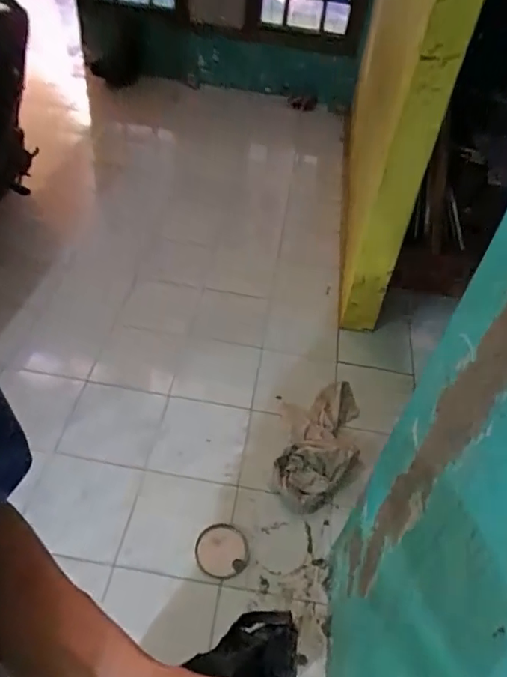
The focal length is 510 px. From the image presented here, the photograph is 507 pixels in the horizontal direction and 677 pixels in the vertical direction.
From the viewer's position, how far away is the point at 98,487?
5.157ft

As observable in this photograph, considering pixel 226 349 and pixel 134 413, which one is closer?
pixel 134 413

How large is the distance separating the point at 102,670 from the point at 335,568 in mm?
1252

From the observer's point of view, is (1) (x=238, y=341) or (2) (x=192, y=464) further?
(1) (x=238, y=341)

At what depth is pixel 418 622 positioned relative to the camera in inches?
32.28

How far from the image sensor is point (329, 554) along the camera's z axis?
1463 millimetres

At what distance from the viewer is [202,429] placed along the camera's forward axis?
5.552ft

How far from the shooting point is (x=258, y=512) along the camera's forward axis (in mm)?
1553

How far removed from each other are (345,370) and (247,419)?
45.6 cm

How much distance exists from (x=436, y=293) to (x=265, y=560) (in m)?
1.307

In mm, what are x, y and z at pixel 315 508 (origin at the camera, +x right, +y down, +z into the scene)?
(186, 510, 1548)

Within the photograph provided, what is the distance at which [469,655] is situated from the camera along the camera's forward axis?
0.597 meters

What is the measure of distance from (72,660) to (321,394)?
5.244 feet

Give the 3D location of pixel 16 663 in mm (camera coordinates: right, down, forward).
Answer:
(-151, 207, 327)

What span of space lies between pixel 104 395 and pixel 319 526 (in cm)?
83.1

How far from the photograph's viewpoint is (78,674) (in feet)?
1.043

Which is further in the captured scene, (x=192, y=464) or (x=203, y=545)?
(x=192, y=464)

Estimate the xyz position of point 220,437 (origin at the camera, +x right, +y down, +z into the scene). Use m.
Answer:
(-0.109, 0.324, 1.681)

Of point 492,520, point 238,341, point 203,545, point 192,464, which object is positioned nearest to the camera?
point 492,520

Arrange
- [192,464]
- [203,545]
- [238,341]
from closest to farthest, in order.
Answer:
1. [203,545]
2. [192,464]
3. [238,341]

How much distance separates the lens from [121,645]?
1.070ft

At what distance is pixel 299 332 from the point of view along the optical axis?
201.0 centimetres

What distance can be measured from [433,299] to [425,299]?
3.4 cm
